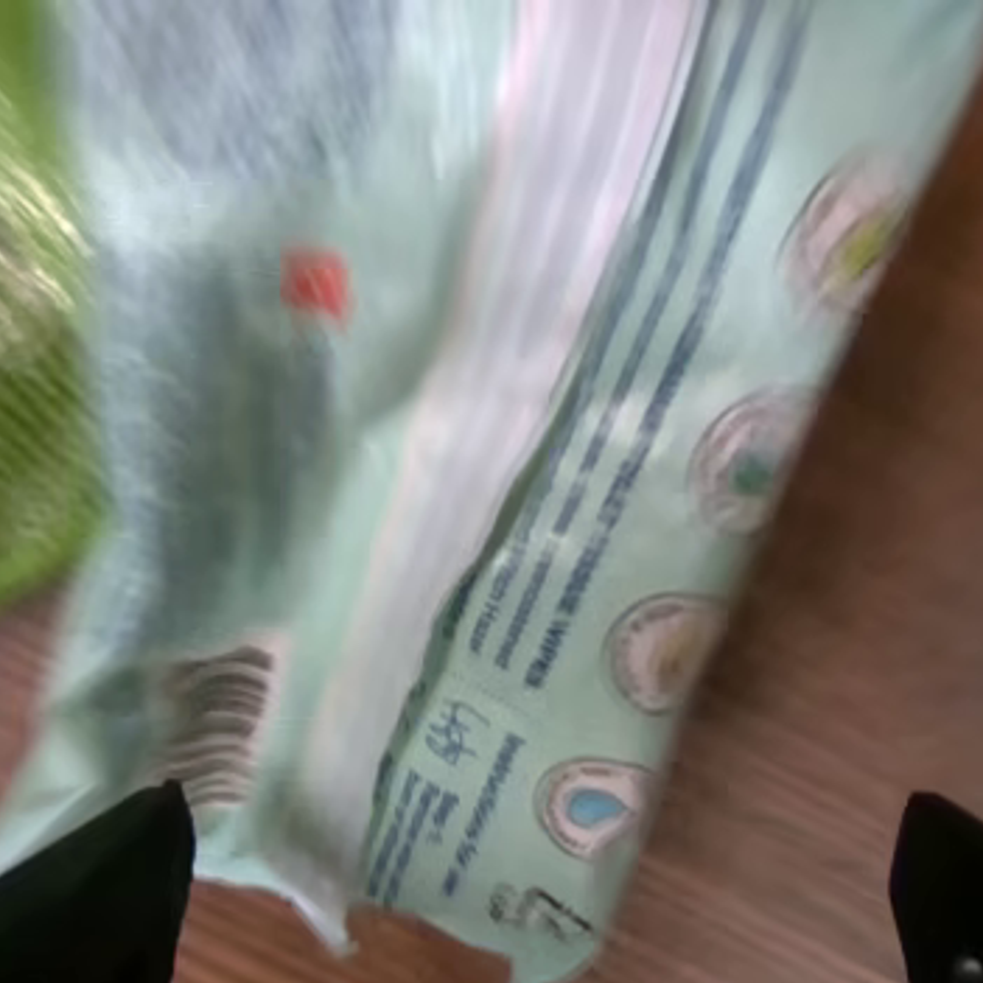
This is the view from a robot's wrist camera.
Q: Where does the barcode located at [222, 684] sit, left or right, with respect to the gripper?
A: Left.
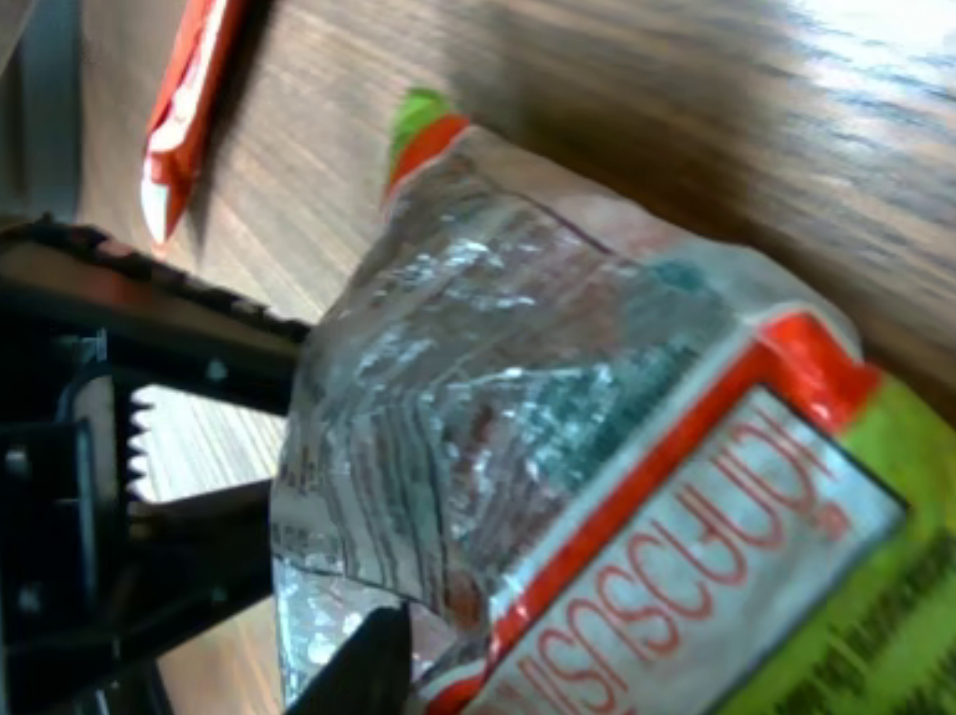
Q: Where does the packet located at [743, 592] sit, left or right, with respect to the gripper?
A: Right.
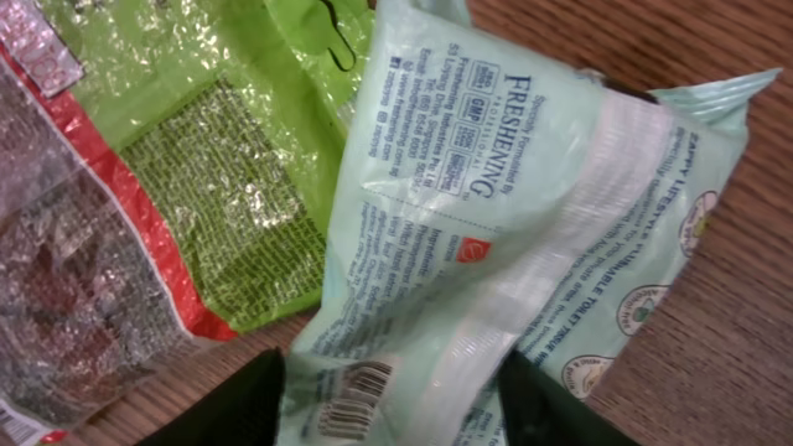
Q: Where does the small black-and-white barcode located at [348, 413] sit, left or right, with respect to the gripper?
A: Left.
